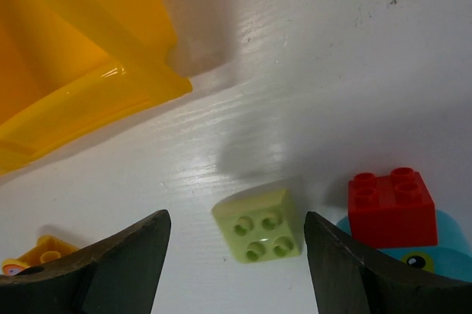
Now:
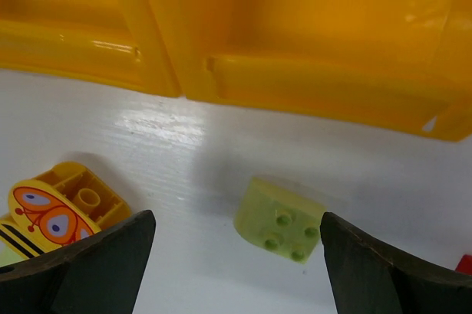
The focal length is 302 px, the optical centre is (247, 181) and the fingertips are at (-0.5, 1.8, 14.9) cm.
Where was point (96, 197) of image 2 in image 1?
[57, 255]
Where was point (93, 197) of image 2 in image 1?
[54, 256]
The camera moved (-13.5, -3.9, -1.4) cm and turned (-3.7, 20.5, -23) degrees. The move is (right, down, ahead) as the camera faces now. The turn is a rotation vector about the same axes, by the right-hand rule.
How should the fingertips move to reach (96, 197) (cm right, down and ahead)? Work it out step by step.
Match in image 1: (57, 255)
Lens distortion: small
Corrected for the turn = (57, 255) rotated by (3.7, -20.5, 23) degrees = (-163, 122)
Shift in x = -163 - 96 = -259 px
Pixels from centre = -163 - 247 = -410 px
Depth = (focal length · move right - pixels from centre · move ahead) / shift = (302 · (-13.5) - (-410) · (-1.4)) / (-259) = (-4077 - 574) / (-259) = -4651 / (-259) = 18.0 cm
Right of the camera = (x - centre x) · depth / focal length = (96 - 247) · 18.0 / 302 = -9.0 cm
Down from the camera = (y - centre y) · depth / focal length = (197 - 181) · 18.0 / 302 = 1.0 cm
From the fingertips = (right, down, depth) - fingertips = (-9.0, 1.0, 18.0) - (-0.5, 1.8, 14.9) = (-8.5, -0.8, 3.1) cm
Between the fingers? no
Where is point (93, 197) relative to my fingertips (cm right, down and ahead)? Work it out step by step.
Match in image 1: (54, 256)
Lens distortion: small
Corrected for the turn = (54, 256) rotated by (3.7, -20.5, 23) degrees = (-169, 121)
Shift in x = -169 - 93 = -262 px
Pixels from centre = -169 - 247 = -416 px
Depth = (focal length · move right - pixels from centre · move ahead) / shift = (302 · (-13.5) - (-416) · (-1.4)) / (-262) = (-4077 - 582.4) / (-262) = -4659.4 / (-262) = 17.8 cm
Right of the camera = (x - centre x) · depth / focal length = (93 - 247) · 17.8 / 302 = -9.1 cm
Down from the camera = (y - centre y) · depth / focal length = (197 - 181) · 17.8 / 302 = 0.9 cm
From the fingertips = (right, down, depth) - fingertips = (-9.1, 0.9, 17.8) - (-0.5, 1.8, 14.9) = (-8.6, -0.9, 2.9) cm
Between the fingers? no
